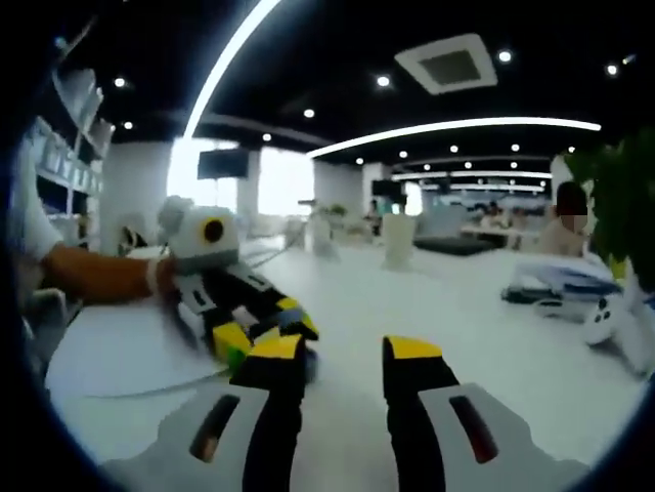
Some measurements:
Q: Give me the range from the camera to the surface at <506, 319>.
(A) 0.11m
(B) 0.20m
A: B
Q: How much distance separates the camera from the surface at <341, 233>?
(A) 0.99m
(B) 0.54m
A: A
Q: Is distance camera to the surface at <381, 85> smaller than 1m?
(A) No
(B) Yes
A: A
